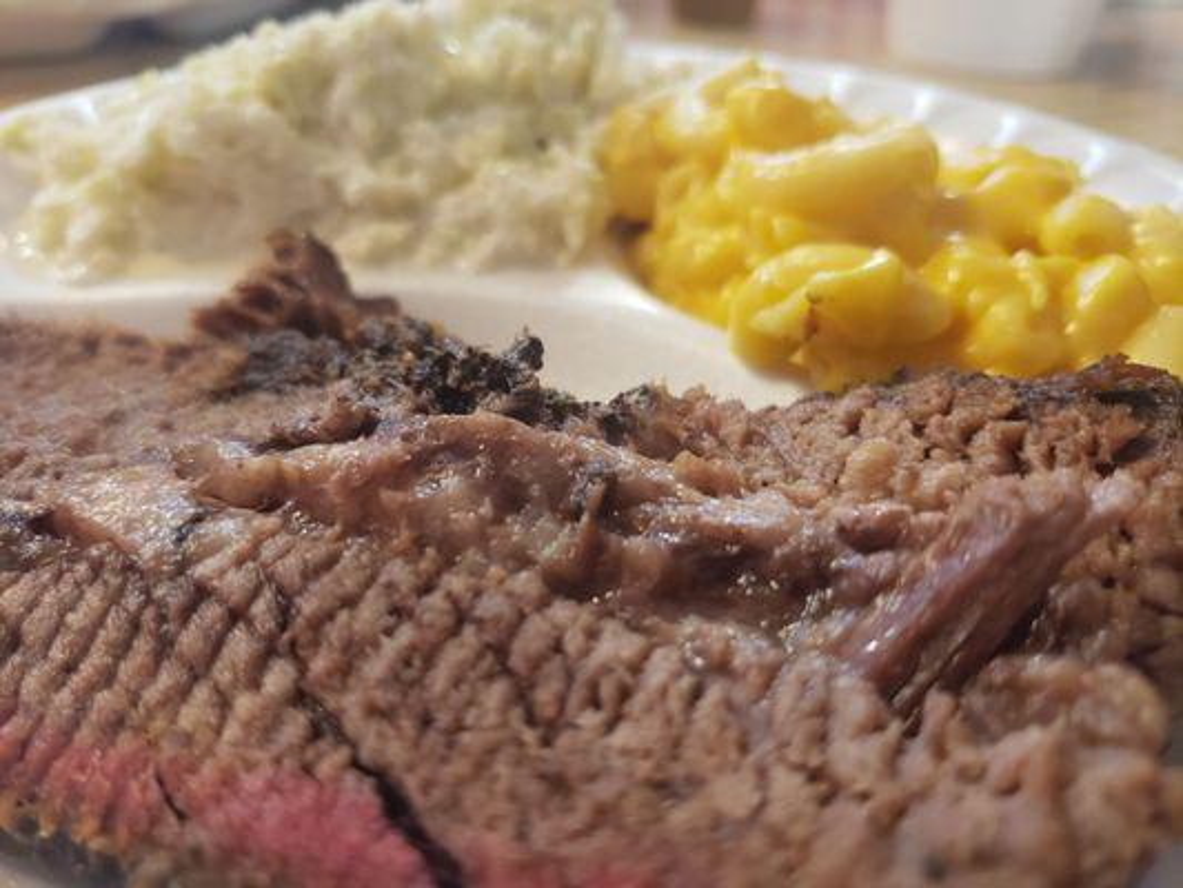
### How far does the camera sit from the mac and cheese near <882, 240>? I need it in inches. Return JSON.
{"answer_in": 11.6}

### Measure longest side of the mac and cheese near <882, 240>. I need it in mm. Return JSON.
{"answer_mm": 95}

